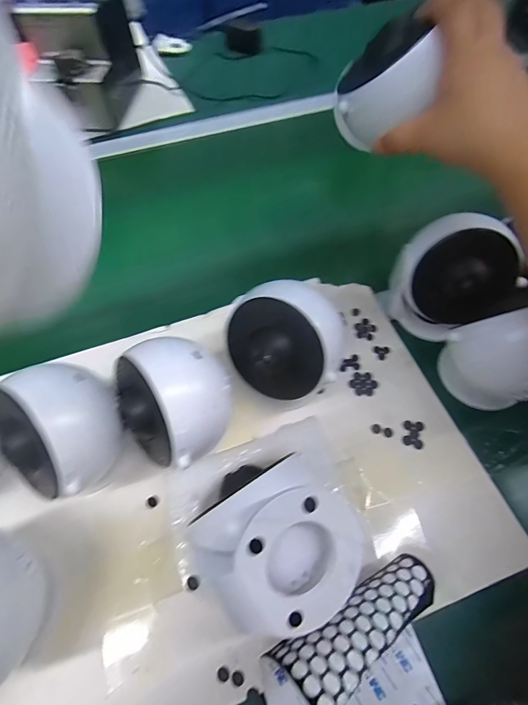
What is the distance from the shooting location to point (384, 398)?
0.393 metres

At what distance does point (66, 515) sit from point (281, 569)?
0.214 meters

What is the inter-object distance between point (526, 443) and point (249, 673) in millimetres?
326

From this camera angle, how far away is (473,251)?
13.89 inches

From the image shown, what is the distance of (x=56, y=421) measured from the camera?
27.0 cm

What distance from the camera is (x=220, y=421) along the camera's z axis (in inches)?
11.95

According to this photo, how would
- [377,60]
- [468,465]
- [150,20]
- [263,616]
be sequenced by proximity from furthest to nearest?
1. [150,20]
2. [468,465]
3. [377,60]
4. [263,616]

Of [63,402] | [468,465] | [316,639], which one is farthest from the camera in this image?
[468,465]

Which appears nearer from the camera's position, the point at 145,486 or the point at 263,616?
the point at 263,616

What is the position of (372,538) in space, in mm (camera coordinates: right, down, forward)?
(95, 164, 328)

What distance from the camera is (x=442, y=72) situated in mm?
276

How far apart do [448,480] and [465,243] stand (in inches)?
8.73

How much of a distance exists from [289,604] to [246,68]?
84.0 cm

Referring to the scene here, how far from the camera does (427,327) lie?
1.358ft

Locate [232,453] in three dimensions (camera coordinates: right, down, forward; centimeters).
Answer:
(-2.9, 9.0, 33.2)

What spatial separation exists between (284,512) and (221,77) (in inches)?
30.59

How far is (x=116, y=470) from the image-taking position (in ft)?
1.164

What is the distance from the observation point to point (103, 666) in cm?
28.7

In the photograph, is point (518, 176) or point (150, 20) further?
point (150, 20)

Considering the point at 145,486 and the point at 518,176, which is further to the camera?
the point at 145,486

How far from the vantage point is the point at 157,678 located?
28.4 cm

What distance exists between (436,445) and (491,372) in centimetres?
8.6

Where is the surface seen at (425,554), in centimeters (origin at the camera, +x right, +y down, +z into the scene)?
(13.9, 17.4, 32.0)
